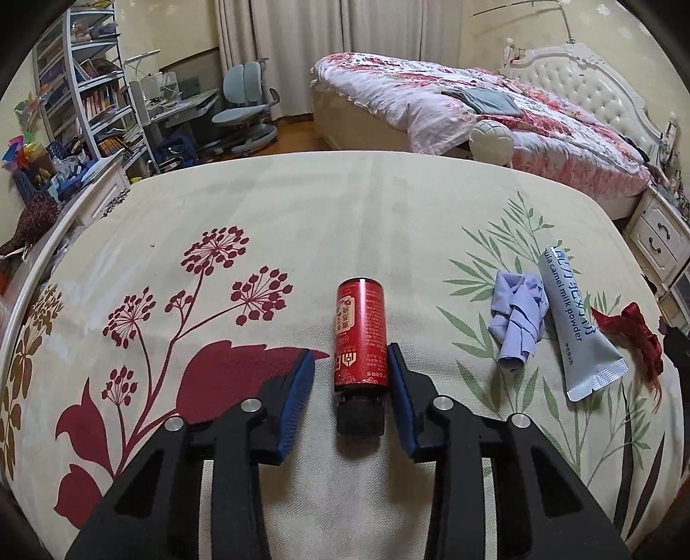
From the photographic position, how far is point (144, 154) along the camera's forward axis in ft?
3.90

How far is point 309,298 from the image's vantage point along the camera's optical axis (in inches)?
5.88

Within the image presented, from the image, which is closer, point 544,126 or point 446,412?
point 446,412

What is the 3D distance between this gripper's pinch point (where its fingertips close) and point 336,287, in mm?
43

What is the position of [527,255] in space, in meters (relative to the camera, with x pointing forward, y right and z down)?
(0.165, 0.136, -0.026)

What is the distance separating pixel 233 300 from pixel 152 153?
192.6cm

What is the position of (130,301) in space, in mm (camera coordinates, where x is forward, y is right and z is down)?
(154, -167, 9)

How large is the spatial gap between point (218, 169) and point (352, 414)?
0.32m

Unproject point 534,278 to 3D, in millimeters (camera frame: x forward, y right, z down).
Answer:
(130, 113, -7)

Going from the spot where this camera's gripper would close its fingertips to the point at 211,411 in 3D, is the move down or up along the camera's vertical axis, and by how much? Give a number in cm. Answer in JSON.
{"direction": "down", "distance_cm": 2.5}

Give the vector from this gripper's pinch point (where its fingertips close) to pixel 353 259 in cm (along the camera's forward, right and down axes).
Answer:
(3.6, 0.4, -5.4)

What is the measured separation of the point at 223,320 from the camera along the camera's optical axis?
0.14 metres

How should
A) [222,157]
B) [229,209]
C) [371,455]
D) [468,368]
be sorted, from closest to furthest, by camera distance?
[371,455]
[468,368]
[229,209]
[222,157]

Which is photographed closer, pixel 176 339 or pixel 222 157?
pixel 176 339

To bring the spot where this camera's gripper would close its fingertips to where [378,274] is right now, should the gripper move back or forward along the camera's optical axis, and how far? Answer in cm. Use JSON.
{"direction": "forward", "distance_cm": 2.8}

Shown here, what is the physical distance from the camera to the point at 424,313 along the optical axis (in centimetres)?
14.0

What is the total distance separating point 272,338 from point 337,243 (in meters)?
0.08

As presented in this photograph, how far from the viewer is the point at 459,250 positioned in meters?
0.17

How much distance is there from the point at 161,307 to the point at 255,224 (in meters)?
0.10

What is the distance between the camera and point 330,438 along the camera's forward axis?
10.2cm

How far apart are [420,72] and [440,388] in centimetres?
142.6

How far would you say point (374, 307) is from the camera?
0.12 meters

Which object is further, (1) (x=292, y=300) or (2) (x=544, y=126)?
(2) (x=544, y=126)

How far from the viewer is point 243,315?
0.472 ft

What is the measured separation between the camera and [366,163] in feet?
0.83

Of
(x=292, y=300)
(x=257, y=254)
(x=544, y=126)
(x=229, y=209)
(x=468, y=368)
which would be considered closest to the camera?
(x=468, y=368)

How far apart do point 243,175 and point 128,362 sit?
22.0 centimetres
